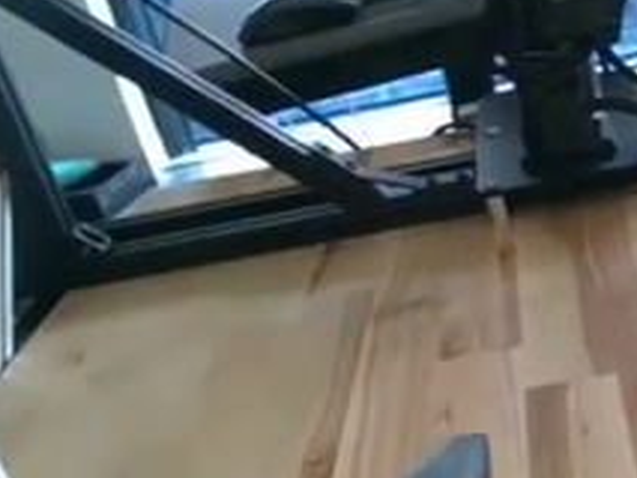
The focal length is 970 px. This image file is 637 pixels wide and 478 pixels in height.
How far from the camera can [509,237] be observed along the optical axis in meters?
0.607

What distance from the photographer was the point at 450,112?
0.868 m

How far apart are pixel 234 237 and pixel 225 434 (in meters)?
0.227

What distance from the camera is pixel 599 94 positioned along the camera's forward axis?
0.638 meters

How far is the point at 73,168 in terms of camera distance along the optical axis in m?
3.861

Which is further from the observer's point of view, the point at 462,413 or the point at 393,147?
the point at 393,147

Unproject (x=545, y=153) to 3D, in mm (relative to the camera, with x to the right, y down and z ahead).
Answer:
(152, -58, 636)

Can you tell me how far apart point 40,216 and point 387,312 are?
26.7 centimetres

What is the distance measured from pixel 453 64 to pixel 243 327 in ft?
1.457

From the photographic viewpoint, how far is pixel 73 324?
67.3 cm

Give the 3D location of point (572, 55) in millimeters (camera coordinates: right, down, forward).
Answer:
(163, -118, 608)

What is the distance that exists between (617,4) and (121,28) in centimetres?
31.1

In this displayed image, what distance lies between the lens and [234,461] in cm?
46.8

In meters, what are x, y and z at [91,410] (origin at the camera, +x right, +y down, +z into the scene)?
(-0.118, 0.093, 0.554)

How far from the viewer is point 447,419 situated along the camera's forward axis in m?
0.445

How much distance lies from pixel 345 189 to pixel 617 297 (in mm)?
228

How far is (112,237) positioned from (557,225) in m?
0.328

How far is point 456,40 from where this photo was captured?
934 mm

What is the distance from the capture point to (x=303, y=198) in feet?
2.338
